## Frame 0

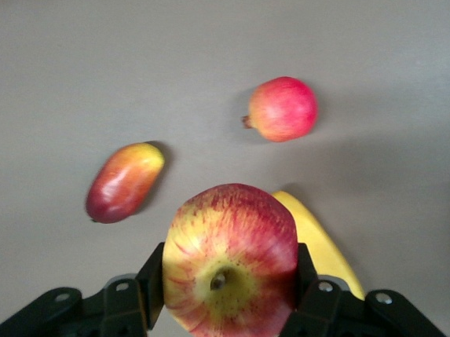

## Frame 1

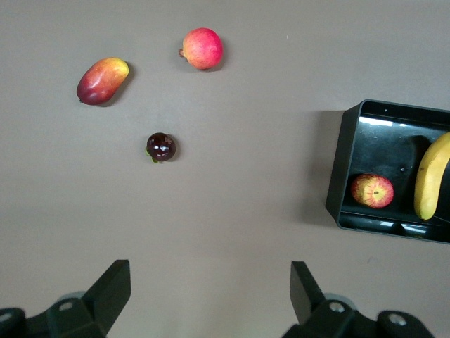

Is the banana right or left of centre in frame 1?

right

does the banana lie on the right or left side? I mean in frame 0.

right

